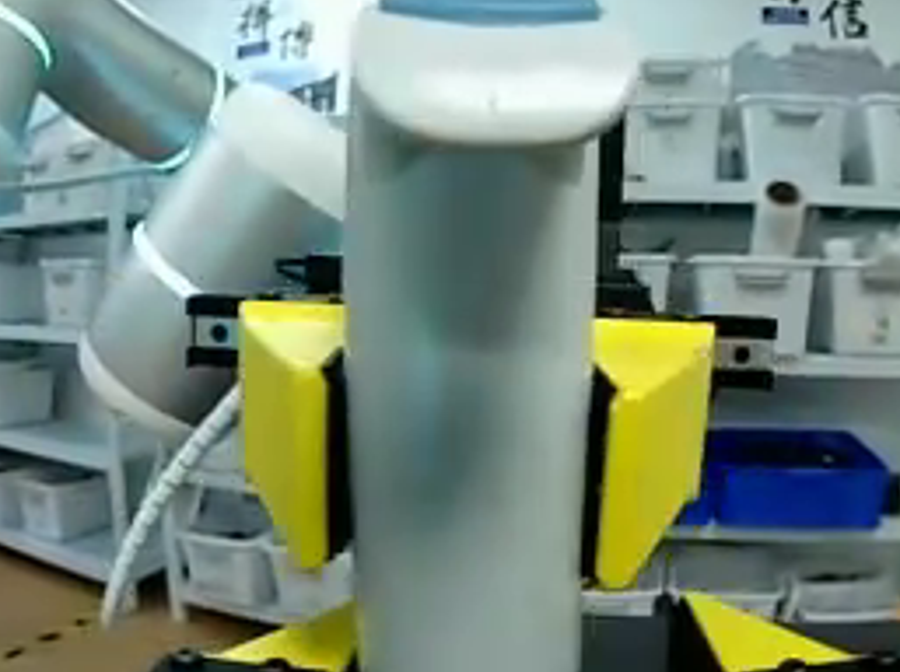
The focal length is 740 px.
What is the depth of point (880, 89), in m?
2.13
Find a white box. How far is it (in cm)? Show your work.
Location: (723, 285)
Endpoints: (692, 301), (811, 308)
Size in pixels = √((811 − 692)² + (308 − 301)²) = 119 px
True size ≈ 28.5 cm
Distance = focal length × true size / size in pixels = 740 × 28.5 / 119 = 177.2 cm
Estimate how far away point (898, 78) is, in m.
2.12
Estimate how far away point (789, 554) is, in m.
2.01
